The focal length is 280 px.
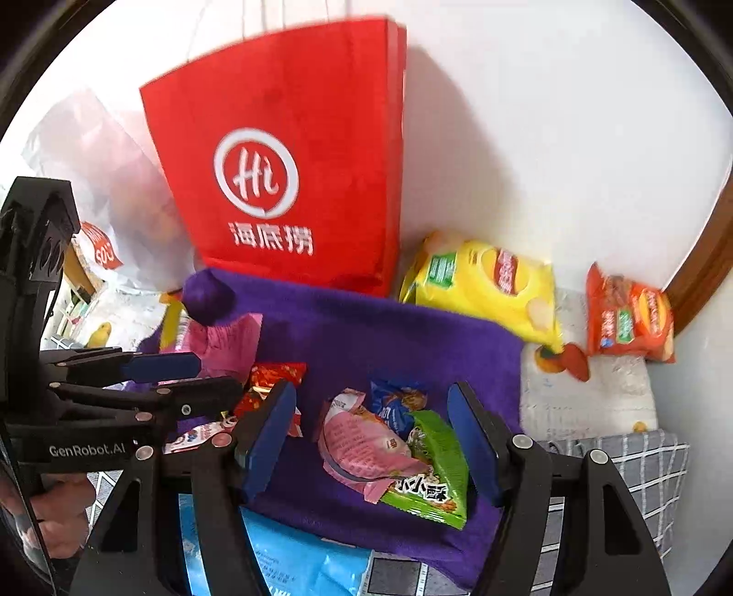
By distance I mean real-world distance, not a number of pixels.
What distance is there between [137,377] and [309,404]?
14.6cm

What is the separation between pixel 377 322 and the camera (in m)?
0.275

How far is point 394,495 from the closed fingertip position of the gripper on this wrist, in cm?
10.8

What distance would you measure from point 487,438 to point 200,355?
8.28 inches

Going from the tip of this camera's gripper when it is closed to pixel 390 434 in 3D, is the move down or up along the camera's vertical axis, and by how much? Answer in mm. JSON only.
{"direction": "down", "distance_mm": 43}

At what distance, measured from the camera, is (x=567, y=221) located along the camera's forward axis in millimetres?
268

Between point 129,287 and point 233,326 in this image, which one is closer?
point 233,326

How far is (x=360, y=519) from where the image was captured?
16.9 centimetres

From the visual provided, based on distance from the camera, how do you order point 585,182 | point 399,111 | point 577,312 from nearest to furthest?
1. point 399,111
2. point 585,182
3. point 577,312

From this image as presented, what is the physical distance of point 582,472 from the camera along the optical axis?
55mm

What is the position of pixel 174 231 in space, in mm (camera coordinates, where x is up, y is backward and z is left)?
(99, -278, 245)

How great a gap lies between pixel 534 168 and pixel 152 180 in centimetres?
43.6

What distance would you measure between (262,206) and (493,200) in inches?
9.51

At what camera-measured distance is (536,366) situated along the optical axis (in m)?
0.262

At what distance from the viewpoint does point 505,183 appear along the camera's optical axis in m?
0.260

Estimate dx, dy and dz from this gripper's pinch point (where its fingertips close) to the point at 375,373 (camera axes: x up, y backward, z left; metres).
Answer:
(-0.019, -0.119, -0.002)

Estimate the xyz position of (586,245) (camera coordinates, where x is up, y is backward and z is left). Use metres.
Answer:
(0.085, -0.282, -0.278)

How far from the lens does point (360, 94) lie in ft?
0.443

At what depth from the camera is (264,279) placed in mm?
289

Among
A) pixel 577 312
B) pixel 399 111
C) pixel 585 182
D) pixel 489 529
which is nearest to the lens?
pixel 489 529

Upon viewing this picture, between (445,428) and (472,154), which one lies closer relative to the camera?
(445,428)

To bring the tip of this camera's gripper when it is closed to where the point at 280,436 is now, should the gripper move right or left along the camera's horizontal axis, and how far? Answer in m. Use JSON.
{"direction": "left", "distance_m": 0.034}

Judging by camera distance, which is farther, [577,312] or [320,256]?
[577,312]

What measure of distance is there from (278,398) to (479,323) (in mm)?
208

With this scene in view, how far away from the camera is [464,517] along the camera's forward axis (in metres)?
0.145

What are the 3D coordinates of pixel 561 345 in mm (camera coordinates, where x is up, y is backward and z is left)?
(-37, -259, -208)

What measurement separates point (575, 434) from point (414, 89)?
0.363 m
